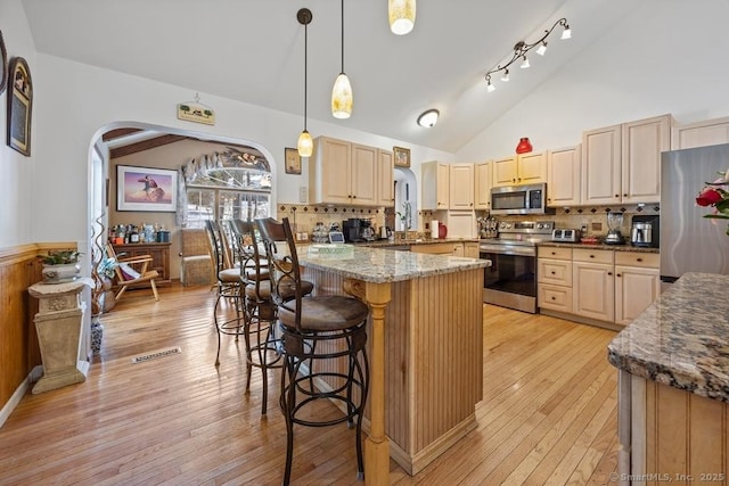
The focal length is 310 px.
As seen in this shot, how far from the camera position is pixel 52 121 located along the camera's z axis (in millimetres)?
2391

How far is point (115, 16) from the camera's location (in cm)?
230

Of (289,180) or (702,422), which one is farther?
(289,180)

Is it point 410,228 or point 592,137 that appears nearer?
point 592,137

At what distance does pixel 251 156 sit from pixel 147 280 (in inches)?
128

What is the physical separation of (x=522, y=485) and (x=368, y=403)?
29.8 inches

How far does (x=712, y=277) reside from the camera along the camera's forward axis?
134 cm

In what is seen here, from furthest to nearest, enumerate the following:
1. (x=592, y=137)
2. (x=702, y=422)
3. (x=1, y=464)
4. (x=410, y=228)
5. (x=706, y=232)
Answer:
(x=410, y=228)
(x=592, y=137)
(x=706, y=232)
(x=1, y=464)
(x=702, y=422)

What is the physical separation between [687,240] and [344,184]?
11.1 feet

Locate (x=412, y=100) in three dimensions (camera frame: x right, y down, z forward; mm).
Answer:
(640, -1883, 4094)

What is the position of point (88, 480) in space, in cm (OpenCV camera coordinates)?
(-122, 105, 136)

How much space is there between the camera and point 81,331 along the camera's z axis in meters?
2.34

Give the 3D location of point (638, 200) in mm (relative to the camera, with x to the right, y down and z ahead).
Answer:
(2934, -451, 3316)

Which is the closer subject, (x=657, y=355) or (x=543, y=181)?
(x=657, y=355)

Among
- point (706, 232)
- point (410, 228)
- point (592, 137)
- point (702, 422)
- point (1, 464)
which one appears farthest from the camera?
point (410, 228)

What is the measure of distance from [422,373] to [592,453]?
37.6 inches

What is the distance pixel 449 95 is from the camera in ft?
13.9

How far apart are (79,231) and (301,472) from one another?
8.40 ft

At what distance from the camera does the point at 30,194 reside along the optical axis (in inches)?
89.7

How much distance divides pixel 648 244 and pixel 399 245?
8.77 ft

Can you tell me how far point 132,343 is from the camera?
2.94 metres

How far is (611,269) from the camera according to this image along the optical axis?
3285 millimetres

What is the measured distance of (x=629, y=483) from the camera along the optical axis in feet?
1.82
